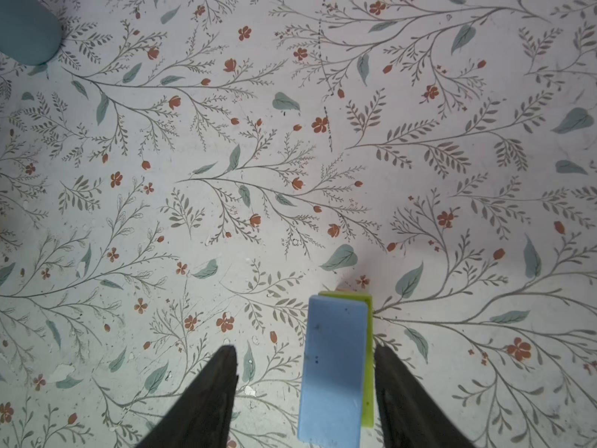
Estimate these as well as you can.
Q1. I'd like the distance from the camera to the light blue block located at <333, 369>.
(A) 22.5 cm
(B) 11.9 cm
(C) 42.4 cm
A1. B

Q2. Where along the depth axis is pixel <219, 384>, counting from the camera?
(A) 7.9 cm
(B) 3.6 cm
A2. A

Q3. depth of pixel <540, 246>
(A) 35.8 cm
(B) 6.0 cm
(C) 10.8 cm
(D) 19.7 cm
A3. D

Q4. What depth would a depth sensor at the camera report for pixel <464, 353>?
(A) 75.0 cm
(B) 38.5 cm
(C) 19.7 cm
(D) 146.2 cm
A4. C

Q5. Check whether pixel <520, 383> lies at a greater depth than pixel <287, 35>.
(A) No
(B) Yes
A5. A

Q6. the camera and pixel <392, 175> more than 50 cm apart?
(A) No
(B) Yes
A6. A

